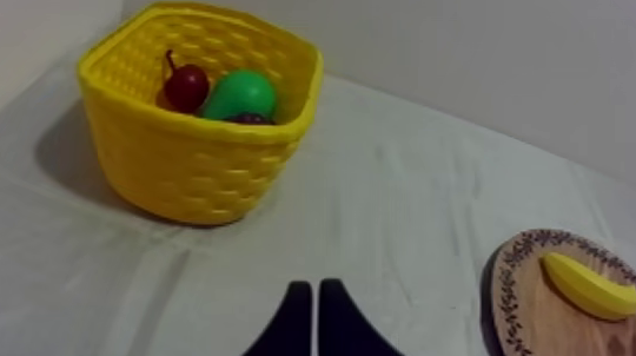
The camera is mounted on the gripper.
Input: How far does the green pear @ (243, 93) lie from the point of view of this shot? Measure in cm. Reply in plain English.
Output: From the viewpoint of this photo, the green pear @ (243, 93) is 41.6 cm away.
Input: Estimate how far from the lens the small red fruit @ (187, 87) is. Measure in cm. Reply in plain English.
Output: In camera coordinates, the small red fruit @ (187, 87) has a depth of 43.6 cm.
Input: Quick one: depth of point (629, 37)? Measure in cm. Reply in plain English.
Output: Looking through the camera, point (629, 37) is about 56.9 cm away.
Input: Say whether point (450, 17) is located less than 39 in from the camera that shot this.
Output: Yes.
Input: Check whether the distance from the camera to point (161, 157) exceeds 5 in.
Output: Yes.
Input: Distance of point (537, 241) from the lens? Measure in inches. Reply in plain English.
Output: The camera sees point (537, 241) at a depth of 17.9 in.
